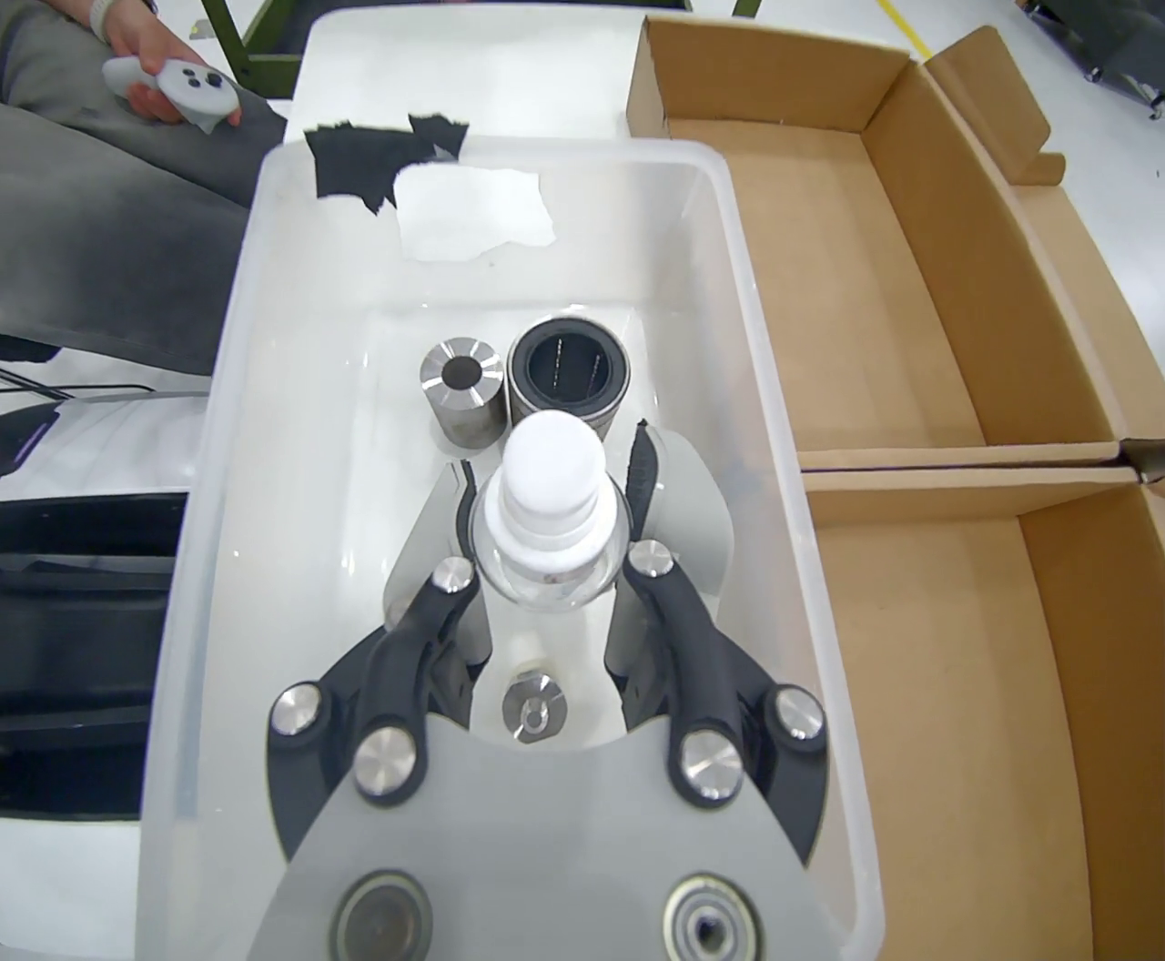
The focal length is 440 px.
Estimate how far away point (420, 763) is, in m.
0.06
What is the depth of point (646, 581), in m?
0.08
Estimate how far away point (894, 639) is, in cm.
22.1
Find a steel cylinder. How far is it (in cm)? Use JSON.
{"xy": [462, 387], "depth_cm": 19.8}
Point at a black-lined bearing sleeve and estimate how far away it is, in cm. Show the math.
Pixel: (571, 375)
Endpoints: (507, 361), (626, 386)
Apparent size = sqrt((626 - 507)**2 + (386 - 361)**2) = 122 px
Real size ~ 5.1 cm
Distance = focal length * real size / apparent size = 440 * 5.1 / 122 = 18.4 cm
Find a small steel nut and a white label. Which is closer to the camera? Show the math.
Small steel nut: pixel (535, 712), depth ~ 15.9 cm
White label: pixel (473, 213), depth ~ 21.1 cm
Comparison: 15.9 < 21.1
Answer: small steel nut
